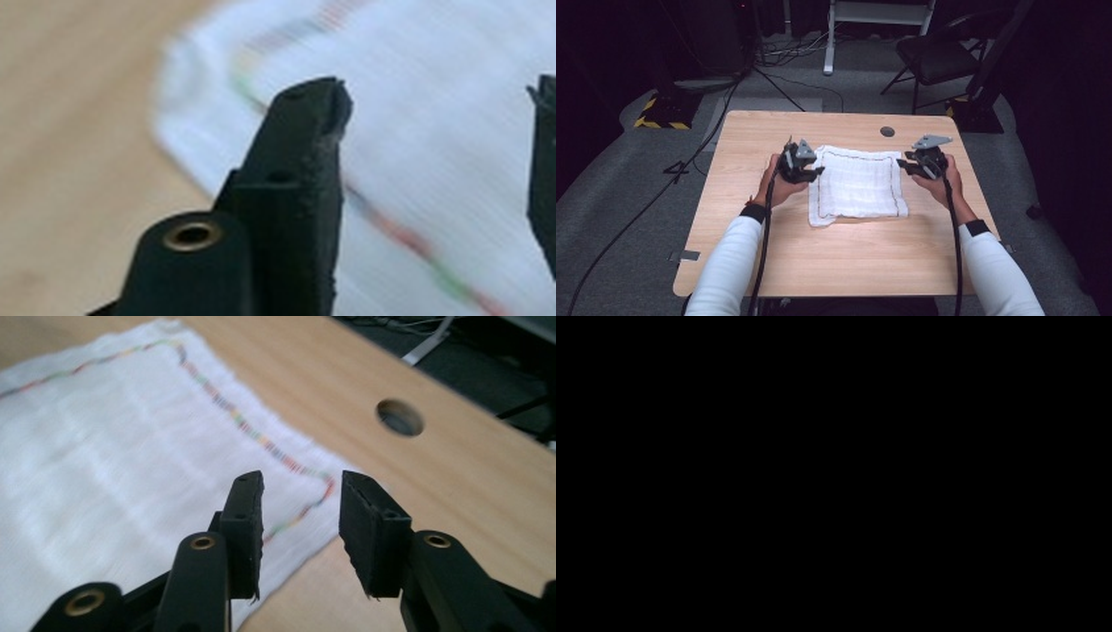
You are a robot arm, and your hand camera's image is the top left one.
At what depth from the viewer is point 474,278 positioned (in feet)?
0.52

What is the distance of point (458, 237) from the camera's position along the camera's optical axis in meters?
0.16

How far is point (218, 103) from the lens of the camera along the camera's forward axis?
8.12 inches

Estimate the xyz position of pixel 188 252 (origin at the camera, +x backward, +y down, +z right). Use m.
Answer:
(-0.075, 0.010, -0.009)

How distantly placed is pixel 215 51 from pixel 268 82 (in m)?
0.02

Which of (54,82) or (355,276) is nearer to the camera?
(355,276)

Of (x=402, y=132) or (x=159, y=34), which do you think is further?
(x=159, y=34)

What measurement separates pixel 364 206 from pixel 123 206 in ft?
0.23

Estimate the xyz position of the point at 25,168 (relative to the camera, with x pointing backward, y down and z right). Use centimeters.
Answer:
(-21.2, 0.3, -7.5)

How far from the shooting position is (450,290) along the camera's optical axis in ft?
0.52

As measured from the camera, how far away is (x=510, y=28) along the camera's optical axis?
0.19 meters

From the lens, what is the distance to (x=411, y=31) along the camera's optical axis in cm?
20.2

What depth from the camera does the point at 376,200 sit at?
0.576 ft

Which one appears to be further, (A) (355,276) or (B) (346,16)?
(B) (346,16)

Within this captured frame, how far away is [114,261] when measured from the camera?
0.616 feet

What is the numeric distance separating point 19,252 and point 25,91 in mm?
59

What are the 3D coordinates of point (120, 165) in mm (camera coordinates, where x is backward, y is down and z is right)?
(-204, 2, -45)

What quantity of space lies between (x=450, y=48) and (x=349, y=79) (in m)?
0.03

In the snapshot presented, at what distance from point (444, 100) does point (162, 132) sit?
0.283 feet

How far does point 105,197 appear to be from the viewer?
0.654ft

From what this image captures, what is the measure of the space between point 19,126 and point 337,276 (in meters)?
0.12
